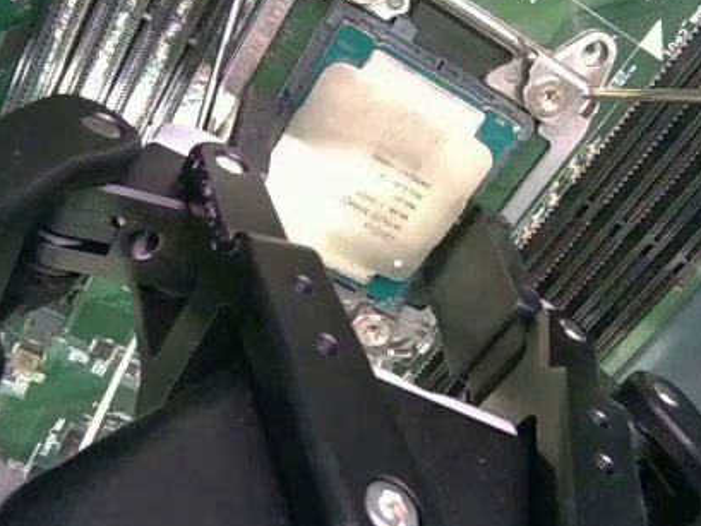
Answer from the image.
the surface at 345,333 depth: 8.2 cm
greater camera distance (the surface at 185,290, the surface at 377,149): the surface at 377,149
depth separation the surface at 91,208 to the surface at 432,209: 5.9 cm
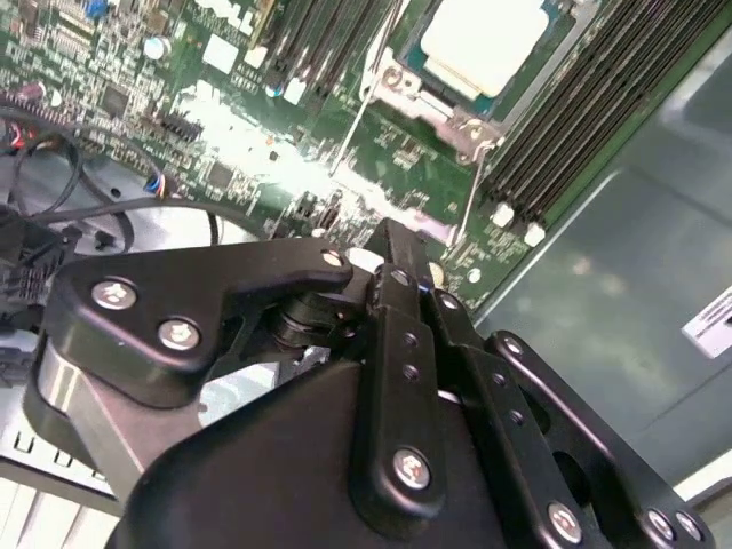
the surface at 494,319 depth: 25.6 cm
greater camera distance (the surface at 136,410, the surface at 24,321): the surface at 24,321
depth separation the surface at 176,366 to the surface at 169,127: 15.6 cm
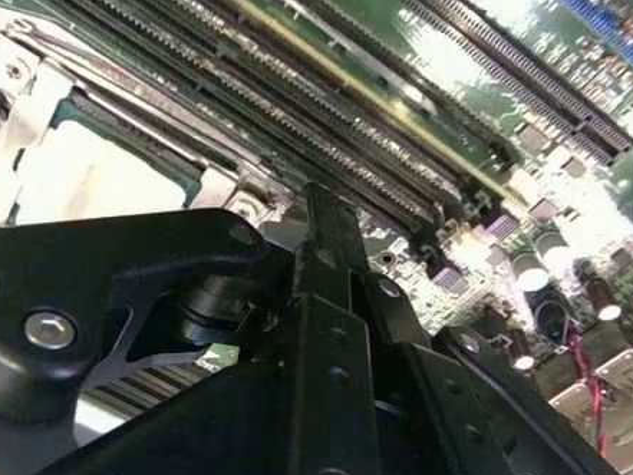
the surface at 128,79 depth: 14.5 cm
greater camera distance (the surface at 355,438, the surface at 96,416): the surface at 96,416
